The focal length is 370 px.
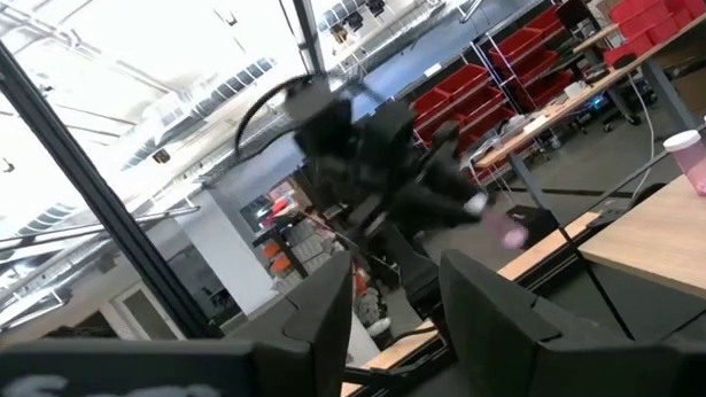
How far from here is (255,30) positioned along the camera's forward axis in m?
3.644

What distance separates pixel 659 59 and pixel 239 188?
430.7 centimetres

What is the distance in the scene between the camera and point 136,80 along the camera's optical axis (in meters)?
3.295

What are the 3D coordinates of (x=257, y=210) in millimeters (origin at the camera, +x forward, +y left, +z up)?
(4584, 1168, -150)

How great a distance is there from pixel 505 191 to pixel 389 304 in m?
1.653

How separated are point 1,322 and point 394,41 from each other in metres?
5.321

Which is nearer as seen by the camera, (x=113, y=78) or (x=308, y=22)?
(x=308, y=22)

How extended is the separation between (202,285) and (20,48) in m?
3.007

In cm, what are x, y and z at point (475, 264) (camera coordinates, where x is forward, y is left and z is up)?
(9.1, -3.0, -1.6)

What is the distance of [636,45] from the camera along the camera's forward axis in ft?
7.708

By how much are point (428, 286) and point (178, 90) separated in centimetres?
377.4

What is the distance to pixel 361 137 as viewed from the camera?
0.407m

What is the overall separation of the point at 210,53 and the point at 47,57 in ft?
4.238

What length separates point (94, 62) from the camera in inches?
112.09

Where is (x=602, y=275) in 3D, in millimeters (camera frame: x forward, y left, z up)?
(581, -399, -124)

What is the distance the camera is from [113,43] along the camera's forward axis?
280.8cm

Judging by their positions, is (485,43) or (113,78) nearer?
(113,78)

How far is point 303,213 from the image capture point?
9.859 feet

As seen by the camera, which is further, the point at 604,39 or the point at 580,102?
the point at 604,39

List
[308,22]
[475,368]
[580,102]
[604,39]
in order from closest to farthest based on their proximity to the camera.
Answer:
[475,368] → [580,102] → [308,22] → [604,39]

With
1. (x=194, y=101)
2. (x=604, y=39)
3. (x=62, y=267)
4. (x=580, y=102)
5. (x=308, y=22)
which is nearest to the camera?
(x=580, y=102)

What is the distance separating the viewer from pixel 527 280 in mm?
675

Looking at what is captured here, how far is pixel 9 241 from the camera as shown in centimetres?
317.4
